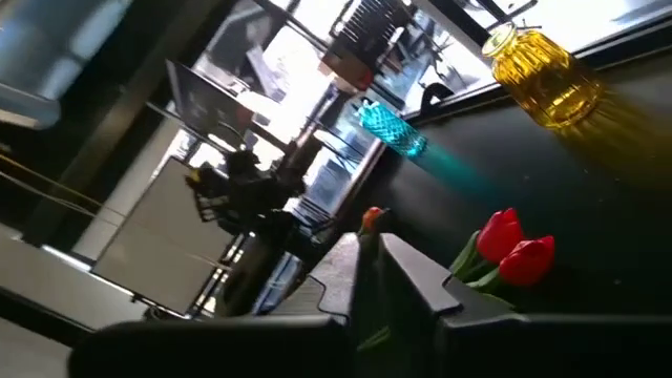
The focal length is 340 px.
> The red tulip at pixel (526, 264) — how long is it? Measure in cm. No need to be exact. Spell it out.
Five centimetres
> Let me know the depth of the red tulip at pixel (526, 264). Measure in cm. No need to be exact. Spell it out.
Twenty-five centimetres
